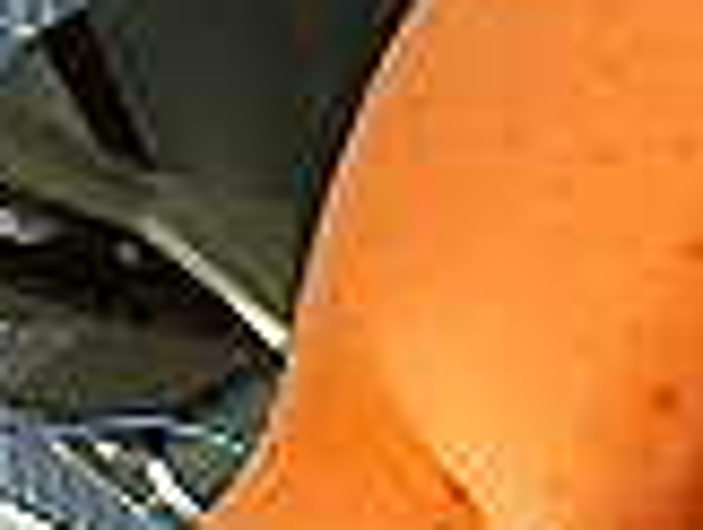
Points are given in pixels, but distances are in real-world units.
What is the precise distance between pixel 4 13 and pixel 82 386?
756 millimetres

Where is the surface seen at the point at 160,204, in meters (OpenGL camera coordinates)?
(-0.084, 0.027, -0.351)

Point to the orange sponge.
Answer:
(698, 230)

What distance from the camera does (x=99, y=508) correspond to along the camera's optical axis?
1197 mm

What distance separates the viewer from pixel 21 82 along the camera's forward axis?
58.7 centimetres

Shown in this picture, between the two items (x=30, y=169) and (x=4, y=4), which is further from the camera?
(x=4, y=4)

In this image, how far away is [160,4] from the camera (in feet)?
1.78

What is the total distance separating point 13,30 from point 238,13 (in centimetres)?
59.5

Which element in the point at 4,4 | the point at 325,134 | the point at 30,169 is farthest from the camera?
the point at 4,4

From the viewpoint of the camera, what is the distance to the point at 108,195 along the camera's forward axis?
344 millimetres

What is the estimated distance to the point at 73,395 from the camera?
1.260 ft

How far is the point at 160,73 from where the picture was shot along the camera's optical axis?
55.7cm

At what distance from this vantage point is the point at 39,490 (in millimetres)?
1261

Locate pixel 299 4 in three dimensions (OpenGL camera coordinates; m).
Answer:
(-0.028, 0.145, -0.423)

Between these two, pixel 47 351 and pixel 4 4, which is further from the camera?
pixel 4 4

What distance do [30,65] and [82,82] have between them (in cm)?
4.1

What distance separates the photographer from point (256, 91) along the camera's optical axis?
0.51 m

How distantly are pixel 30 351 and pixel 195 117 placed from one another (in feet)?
0.78
